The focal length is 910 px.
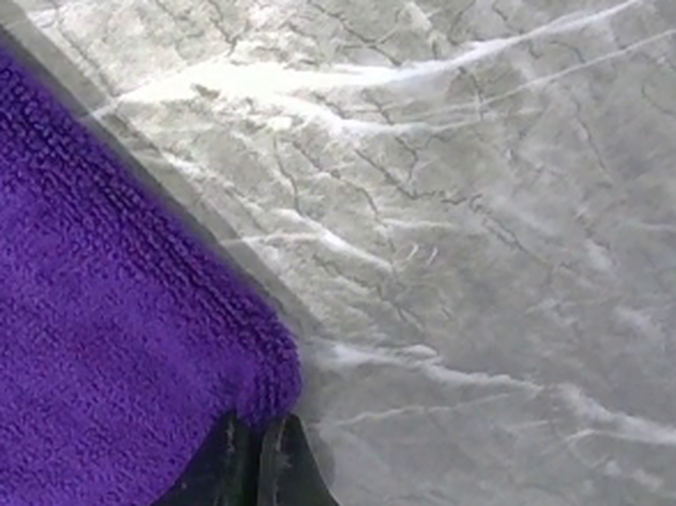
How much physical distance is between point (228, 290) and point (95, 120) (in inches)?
1.23

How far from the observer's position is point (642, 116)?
0.12 metres

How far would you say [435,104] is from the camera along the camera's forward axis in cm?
12.2

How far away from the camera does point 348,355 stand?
142 millimetres

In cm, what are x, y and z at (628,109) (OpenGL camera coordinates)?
(3.8, 1.9, -12.2)

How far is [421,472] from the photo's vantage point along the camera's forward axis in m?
0.15

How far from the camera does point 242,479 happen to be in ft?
0.36

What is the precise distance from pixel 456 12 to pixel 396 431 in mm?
68

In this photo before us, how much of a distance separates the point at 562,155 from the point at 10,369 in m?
0.09

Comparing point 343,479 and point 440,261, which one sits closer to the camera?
point 440,261

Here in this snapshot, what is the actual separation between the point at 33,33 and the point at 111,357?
51 mm

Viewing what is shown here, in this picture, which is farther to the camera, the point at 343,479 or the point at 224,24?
the point at 343,479

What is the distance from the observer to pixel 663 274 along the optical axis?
0.13 m

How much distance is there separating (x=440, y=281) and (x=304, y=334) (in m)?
0.02

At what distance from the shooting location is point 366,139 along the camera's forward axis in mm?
125

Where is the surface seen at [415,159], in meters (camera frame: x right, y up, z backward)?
(0.010, 0.013, -0.126)

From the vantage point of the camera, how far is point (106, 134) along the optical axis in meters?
0.12

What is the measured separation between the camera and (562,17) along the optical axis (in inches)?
4.58

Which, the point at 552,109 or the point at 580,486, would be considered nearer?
the point at 552,109

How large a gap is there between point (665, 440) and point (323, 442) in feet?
0.18

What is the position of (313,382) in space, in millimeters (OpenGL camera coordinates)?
(-4, -21, -145)
